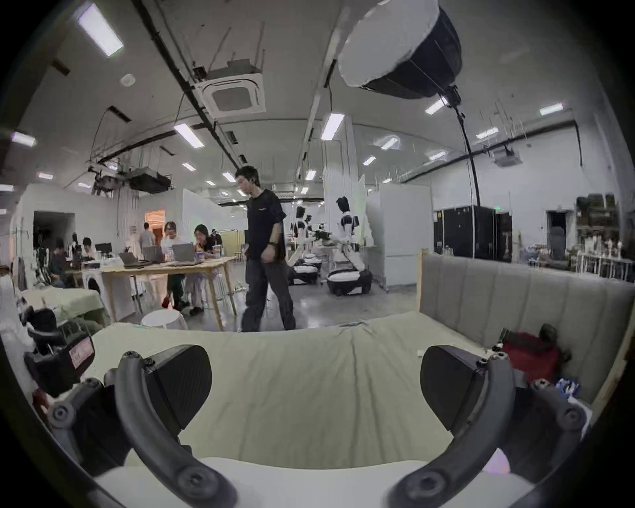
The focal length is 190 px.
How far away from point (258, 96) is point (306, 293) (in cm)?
336.9

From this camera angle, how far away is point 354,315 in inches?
85.70

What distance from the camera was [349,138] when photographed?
5.483m

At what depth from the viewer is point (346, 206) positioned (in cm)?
290.9

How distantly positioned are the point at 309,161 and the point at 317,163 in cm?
34.8

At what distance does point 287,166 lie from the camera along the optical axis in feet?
27.272

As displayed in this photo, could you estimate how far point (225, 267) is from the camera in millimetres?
2052

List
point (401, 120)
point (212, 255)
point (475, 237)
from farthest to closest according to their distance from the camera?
point (401, 120) → point (475, 237) → point (212, 255)

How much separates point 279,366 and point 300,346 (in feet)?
0.529

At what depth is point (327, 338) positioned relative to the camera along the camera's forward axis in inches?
31.97

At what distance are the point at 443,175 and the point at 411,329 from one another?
25.755ft

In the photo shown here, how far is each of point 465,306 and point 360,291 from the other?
2219 millimetres

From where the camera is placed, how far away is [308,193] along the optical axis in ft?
28.216

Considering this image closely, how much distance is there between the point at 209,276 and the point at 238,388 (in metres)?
1.359

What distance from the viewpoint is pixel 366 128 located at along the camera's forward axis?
5.850m

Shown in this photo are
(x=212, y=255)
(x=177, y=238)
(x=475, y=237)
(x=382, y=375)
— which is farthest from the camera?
(x=475, y=237)

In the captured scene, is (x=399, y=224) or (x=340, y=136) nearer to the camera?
(x=399, y=224)

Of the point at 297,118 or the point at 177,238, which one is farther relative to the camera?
the point at 297,118

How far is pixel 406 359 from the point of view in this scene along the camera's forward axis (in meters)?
0.590

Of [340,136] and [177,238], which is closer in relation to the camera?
[177,238]

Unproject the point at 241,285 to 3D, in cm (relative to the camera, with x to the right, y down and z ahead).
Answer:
(-148.5, 60.6, 345.8)

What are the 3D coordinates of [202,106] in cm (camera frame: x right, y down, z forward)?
(-231.1, -294.9, 252.6)

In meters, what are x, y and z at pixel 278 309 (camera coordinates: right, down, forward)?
(-0.528, 0.740, 2.422)
